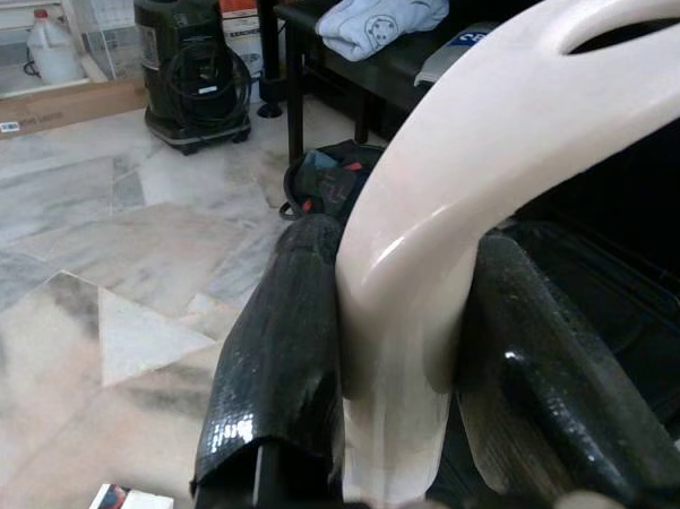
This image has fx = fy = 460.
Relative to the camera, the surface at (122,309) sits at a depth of 95 cm.
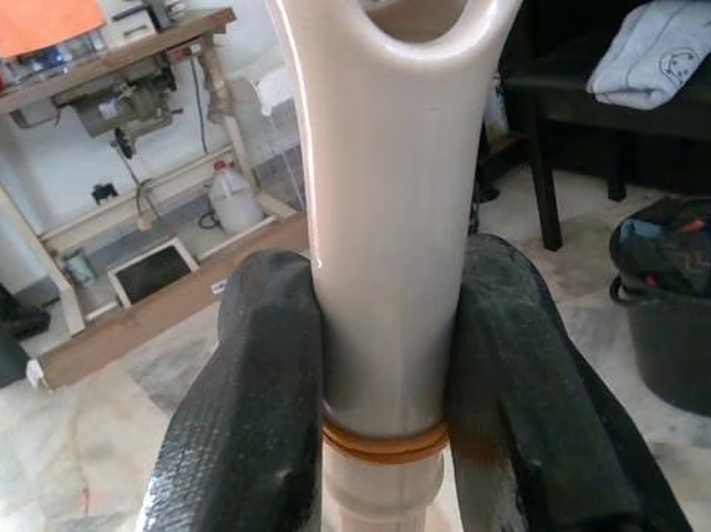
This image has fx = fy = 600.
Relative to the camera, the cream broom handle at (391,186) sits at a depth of 7 cm.
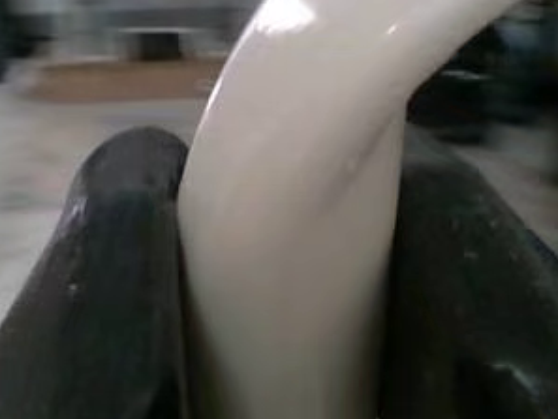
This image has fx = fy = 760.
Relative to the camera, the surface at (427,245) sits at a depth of 7 cm.
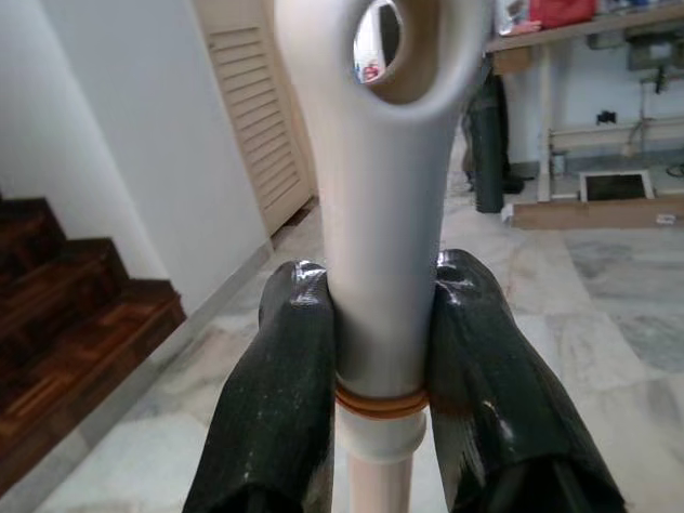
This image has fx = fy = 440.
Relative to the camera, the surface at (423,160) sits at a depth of 7 cm.
